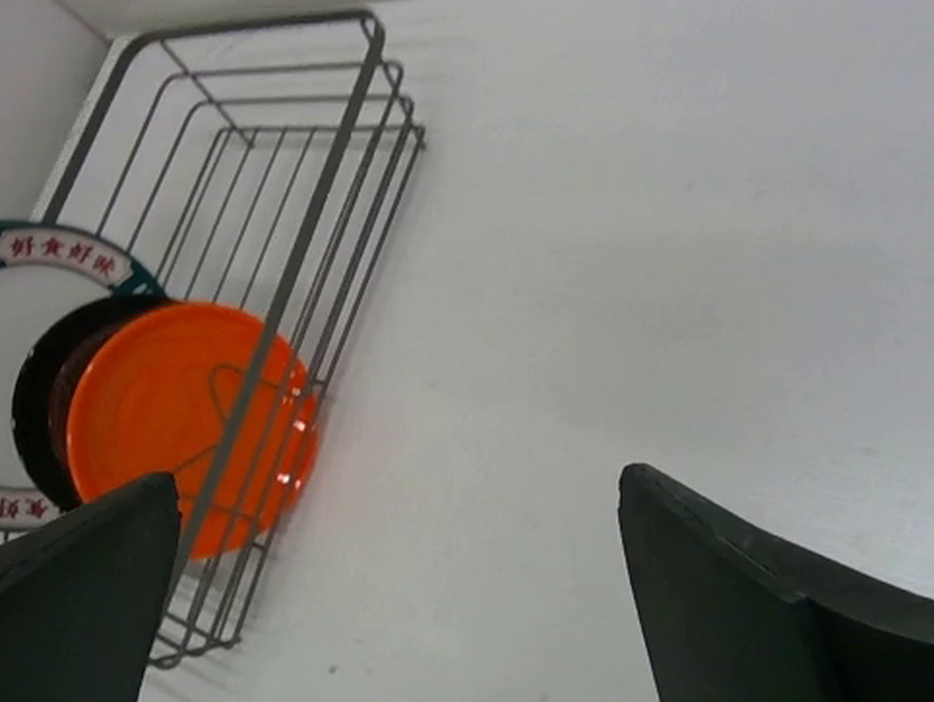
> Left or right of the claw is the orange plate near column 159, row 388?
left
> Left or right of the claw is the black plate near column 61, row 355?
left
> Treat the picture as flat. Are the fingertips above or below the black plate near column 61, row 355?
below
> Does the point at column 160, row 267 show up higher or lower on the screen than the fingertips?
higher
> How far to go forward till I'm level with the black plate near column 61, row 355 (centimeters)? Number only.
21.9
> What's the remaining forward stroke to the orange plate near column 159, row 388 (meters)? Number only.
0.196
